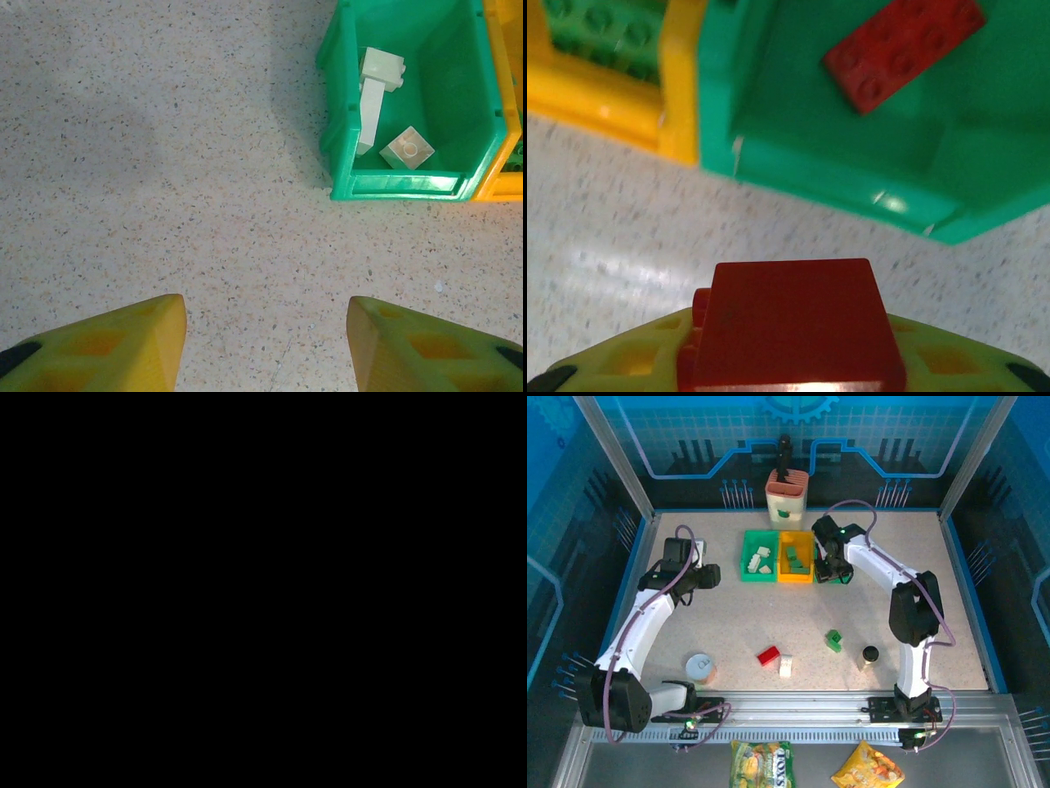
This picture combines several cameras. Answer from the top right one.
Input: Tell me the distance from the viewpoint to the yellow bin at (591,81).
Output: Roughly 0.13m from the viewpoint.
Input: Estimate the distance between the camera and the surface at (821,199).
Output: The depth is 0.15m.
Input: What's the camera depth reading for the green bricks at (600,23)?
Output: 0.13m from the camera.
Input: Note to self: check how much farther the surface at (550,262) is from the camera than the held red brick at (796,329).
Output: By about 0.12m.
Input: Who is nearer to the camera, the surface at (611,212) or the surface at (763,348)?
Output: The surface at (763,348) sits closer.
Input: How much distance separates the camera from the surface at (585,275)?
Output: 0.19m, roughly.
